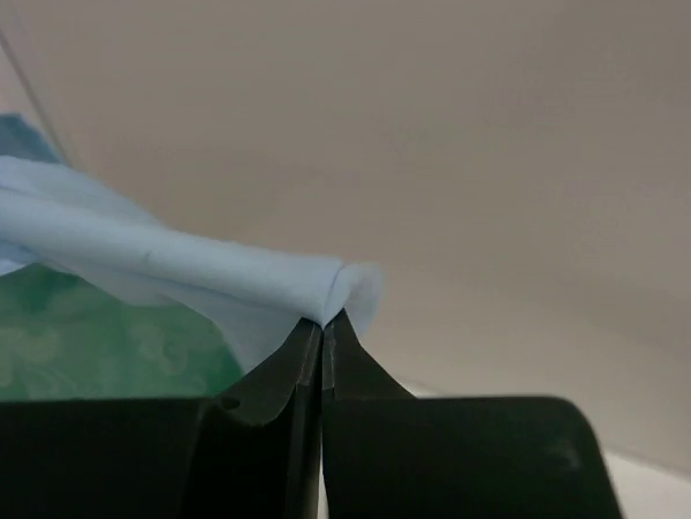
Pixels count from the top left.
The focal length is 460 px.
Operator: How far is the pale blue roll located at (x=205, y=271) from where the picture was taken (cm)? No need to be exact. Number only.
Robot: 15
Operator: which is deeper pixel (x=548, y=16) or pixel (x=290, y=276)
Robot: pixel (x=548, y=16)
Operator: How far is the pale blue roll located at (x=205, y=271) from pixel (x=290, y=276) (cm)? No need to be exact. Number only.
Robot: 3
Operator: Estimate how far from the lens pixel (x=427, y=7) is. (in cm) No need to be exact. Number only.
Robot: 37
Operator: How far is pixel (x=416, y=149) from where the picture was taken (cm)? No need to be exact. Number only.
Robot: 44
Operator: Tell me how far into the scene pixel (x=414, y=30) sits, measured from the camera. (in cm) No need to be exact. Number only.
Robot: 39
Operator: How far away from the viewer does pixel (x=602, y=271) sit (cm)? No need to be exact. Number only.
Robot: 44
